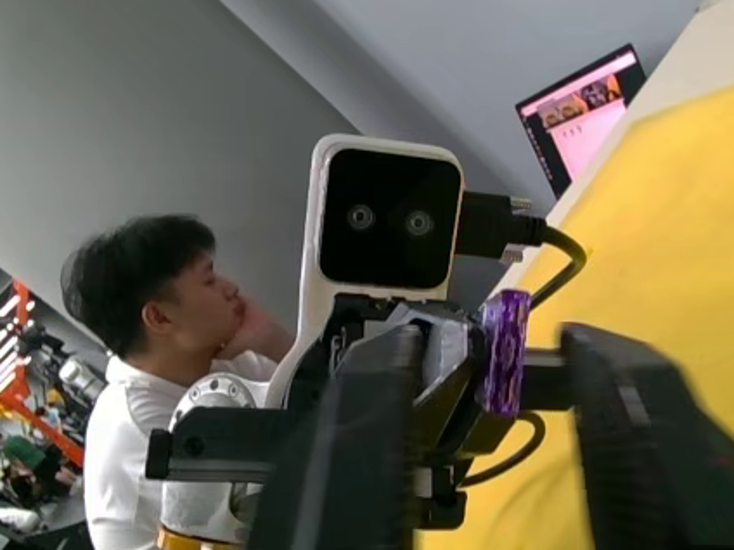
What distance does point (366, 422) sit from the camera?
0.073 m

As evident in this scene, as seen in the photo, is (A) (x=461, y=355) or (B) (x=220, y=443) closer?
(A) (x=461, y=355)

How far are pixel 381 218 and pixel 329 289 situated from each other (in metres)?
0.027

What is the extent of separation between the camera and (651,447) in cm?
6.6

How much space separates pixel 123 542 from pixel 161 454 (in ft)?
2.794

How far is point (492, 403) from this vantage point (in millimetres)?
104

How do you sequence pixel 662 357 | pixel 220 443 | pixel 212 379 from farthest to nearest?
pixel 212 379 > pixel 220 443 > pixel 662 357

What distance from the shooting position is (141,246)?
3.279 ft

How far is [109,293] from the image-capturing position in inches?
38.91

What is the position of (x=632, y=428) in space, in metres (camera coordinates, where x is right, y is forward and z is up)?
(0.028, 0.069, -0.016)

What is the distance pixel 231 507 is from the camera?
0.282 meters

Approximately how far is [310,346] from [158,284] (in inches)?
32.71

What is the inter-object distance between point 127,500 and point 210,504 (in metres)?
0.711

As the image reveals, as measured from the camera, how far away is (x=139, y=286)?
0.988m

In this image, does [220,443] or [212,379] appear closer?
[220,443]

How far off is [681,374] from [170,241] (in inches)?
38.75

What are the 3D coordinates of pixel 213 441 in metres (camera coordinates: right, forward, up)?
(-0.037, 0.170, -0.041)

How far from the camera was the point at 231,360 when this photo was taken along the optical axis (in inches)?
40.28

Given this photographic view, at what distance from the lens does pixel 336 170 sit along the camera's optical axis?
207 millimetres

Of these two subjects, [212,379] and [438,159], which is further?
[212,379]

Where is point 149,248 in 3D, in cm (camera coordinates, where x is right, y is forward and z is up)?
(-30.7, 99.9, 3.7)

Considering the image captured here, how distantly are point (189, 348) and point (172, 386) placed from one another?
0.059 m

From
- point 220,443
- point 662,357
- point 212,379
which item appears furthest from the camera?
point 212,379
